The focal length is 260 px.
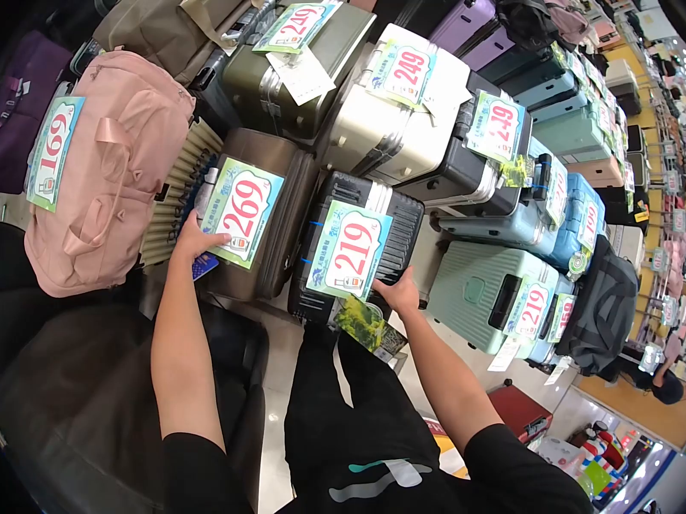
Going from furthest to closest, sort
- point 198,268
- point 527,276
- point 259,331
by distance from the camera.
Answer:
point 259,331
point 527,276
point 198,268

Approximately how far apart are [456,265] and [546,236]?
0.432 metres

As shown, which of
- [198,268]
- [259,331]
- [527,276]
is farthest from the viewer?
[259,331]

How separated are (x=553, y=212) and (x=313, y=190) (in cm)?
72.7

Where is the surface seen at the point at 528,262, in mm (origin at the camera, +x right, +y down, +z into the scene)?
(604, 16, 709)

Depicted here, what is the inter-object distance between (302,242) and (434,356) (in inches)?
16.28

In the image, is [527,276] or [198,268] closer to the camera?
[198,268]

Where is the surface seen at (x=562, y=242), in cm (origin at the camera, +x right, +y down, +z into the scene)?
(79.1, -5.5, 70.9)

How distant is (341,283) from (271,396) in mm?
966

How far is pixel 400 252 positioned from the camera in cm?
63.6

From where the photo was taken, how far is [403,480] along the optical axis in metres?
0.233

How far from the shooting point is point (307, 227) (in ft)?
2.146

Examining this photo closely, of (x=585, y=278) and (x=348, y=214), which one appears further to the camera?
(x=585, y=278)

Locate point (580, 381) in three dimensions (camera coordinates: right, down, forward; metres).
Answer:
(2.305, 1.232, 1.558)

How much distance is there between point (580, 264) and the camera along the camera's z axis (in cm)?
68.3

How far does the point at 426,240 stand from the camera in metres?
1.244

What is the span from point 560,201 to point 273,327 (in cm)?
126.3

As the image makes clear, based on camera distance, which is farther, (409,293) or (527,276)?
(527,276)

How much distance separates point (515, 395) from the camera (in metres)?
1.244

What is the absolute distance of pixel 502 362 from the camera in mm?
730

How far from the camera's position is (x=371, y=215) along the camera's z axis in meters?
0.570

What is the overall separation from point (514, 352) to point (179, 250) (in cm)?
101.2

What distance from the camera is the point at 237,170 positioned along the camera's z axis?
1.675 ft
